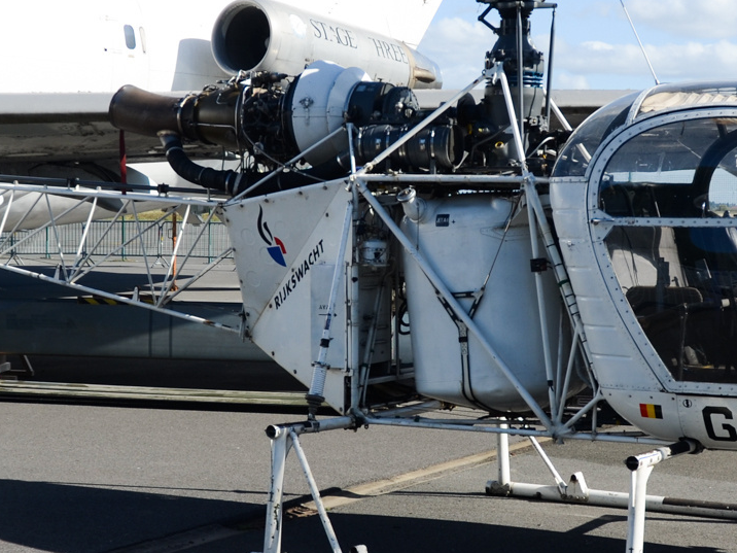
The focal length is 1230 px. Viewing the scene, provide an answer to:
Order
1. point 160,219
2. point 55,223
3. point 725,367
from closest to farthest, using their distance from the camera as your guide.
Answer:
point 725,367 < point 160,219 < point 55,223

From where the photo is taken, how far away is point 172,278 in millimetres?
7771

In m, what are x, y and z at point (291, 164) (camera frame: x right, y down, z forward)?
(-0.44, -0.65, 7.13)

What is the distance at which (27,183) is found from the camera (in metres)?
8.34

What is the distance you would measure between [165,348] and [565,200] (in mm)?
8609

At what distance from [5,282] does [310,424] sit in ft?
77.5

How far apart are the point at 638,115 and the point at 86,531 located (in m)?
3.98

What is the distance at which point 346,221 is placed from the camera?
658 cm

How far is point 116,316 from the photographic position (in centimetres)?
1389

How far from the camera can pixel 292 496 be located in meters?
8.20

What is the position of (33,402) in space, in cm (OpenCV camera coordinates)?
(-343, 129, 1259)

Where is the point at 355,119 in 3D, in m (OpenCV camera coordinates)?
(-0.07, -0.88, 6.95)

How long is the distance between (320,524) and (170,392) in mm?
5326

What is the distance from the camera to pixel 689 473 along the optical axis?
9052 mm

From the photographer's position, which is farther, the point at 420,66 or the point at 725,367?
the point at 420,66

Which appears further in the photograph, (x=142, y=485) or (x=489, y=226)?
(x=142, y=485)

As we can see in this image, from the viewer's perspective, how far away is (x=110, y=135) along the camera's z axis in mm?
15047

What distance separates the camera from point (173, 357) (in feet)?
44.7

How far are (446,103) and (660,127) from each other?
133cm

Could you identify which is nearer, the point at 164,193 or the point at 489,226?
the point at 489,226

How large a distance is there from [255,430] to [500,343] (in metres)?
5.16

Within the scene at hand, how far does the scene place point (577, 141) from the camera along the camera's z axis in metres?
5.97

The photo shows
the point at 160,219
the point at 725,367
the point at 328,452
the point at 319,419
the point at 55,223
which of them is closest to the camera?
the point at 725,367
